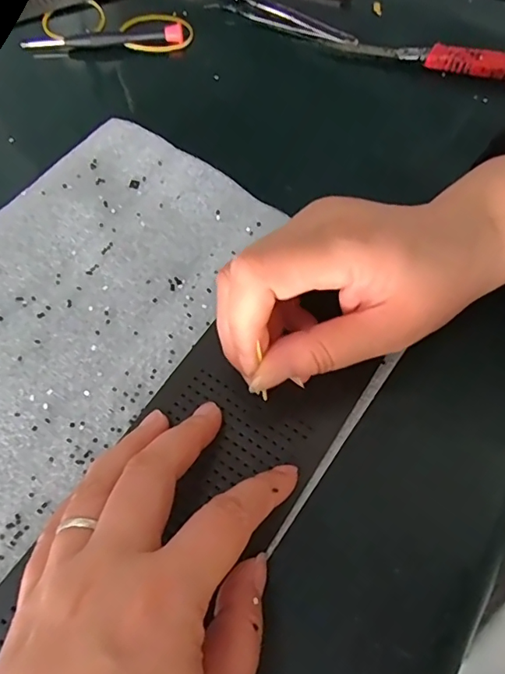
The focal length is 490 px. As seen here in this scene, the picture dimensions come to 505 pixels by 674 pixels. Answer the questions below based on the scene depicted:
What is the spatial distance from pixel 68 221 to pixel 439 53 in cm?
27.0

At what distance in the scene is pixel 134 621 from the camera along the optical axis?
135 millimetres

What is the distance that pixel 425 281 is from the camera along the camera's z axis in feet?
0.642

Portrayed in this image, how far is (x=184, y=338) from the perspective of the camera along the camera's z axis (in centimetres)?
24.9

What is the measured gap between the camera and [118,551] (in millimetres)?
153

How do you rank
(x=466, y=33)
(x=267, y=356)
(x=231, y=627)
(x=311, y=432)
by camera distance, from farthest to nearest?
(x=466, y=33) > (x=311, y=432) > (x=267, y=356) > (x=231, y=627)

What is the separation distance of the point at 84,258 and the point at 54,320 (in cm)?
4.0

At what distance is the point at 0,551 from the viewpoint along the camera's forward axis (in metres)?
0.203

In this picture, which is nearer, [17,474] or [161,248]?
[17,474]

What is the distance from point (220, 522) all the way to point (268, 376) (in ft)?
0.202

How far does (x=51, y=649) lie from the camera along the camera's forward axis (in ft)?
0.440

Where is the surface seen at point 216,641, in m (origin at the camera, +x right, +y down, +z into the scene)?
(-0.012, 0.100, 0.160)

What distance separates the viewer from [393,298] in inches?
7.70

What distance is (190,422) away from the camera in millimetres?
208

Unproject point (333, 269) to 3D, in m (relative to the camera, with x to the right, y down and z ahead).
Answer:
(0.031, -0.025, 0.183)

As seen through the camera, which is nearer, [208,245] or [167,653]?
[167,653]

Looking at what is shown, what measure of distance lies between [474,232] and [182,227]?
0.152 metres

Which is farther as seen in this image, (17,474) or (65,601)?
(17,474)

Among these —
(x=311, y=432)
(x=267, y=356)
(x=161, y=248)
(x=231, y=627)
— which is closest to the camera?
(x=231, y=627)

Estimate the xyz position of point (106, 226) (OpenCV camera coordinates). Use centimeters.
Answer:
(-8.3, -6.3, 27.7)

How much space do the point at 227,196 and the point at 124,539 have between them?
198 millimetres

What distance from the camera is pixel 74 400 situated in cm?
23.5

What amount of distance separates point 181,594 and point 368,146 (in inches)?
12.77
